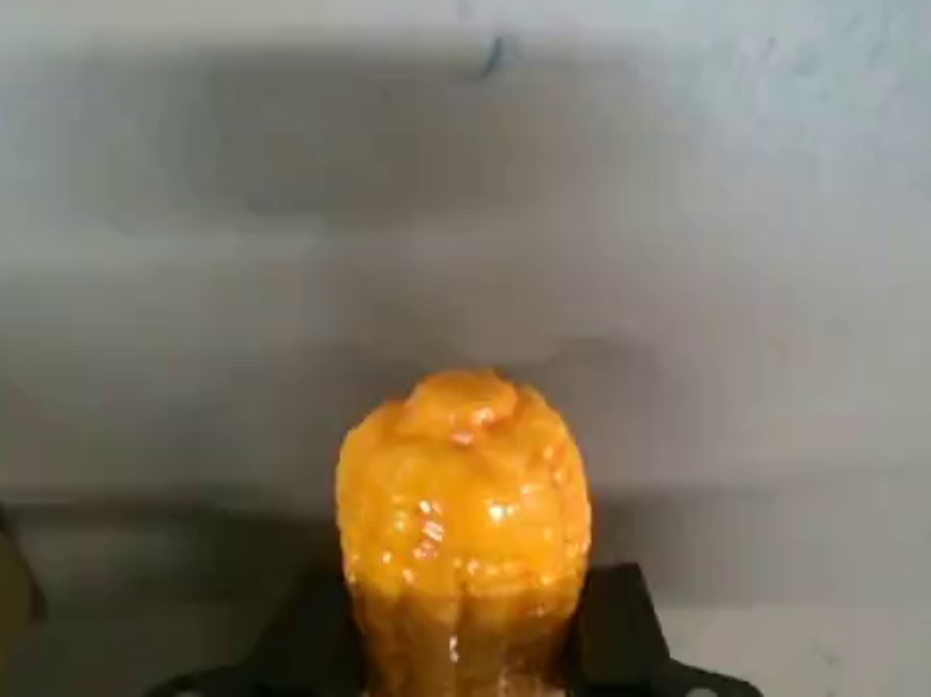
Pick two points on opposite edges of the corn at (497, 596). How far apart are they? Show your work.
Real size ≈ 3.7 cm
Edge pixels: (352, 596), (578, 596)
Apparent size = 578 - 352 = 226 px
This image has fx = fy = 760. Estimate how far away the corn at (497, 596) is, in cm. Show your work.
Distance from the camera = focal length · real size / apparent size = 760 · 3.7 / 226 = 12.4 cm
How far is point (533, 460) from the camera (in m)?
0.120
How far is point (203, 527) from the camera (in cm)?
17.2
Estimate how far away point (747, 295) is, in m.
0.153
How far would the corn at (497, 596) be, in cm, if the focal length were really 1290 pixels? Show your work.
Distance from the camera = focal length · real size / apparent size = 1290 · 3.7 / 226 = 21.1 cm
